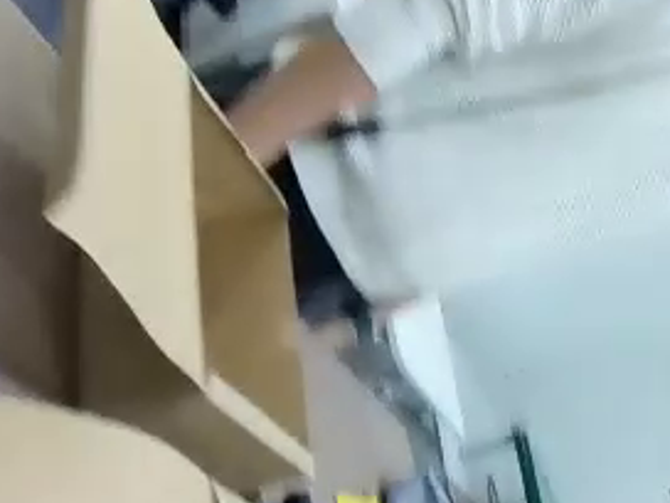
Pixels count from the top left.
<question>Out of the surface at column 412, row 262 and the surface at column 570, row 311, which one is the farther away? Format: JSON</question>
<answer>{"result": "surface at column 570, row 311"}</answer>
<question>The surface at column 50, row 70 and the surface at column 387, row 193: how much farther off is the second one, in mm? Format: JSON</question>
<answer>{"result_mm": 391}</answer>
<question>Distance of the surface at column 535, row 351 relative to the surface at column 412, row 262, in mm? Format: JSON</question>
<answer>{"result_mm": 3472}</answer>
